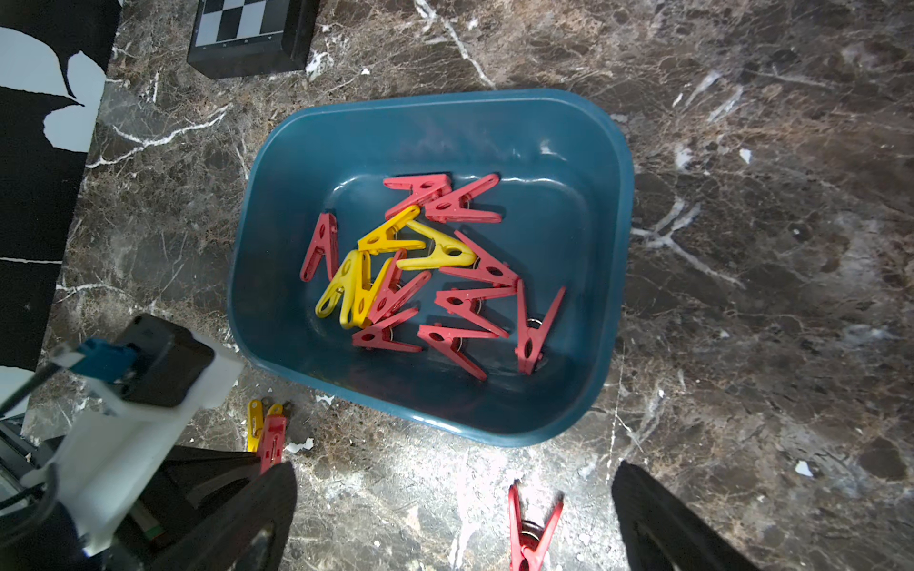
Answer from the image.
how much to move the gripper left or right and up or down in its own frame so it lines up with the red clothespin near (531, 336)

Right 0.048 metres and down 0.024 metres.

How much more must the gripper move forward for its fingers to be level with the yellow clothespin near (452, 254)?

About 0.157 metres.

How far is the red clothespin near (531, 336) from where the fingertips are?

About 0.118 metres.

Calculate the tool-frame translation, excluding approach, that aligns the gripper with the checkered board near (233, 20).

Left 0.220 metres and up 0.172 metres.

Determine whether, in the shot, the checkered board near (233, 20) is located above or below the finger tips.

Above.

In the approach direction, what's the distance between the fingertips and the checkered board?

About 0.332 metres.

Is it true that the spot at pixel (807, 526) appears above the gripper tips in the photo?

No.

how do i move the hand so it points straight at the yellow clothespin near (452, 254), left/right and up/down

Left 0.002 metres and up 0.007 metres.

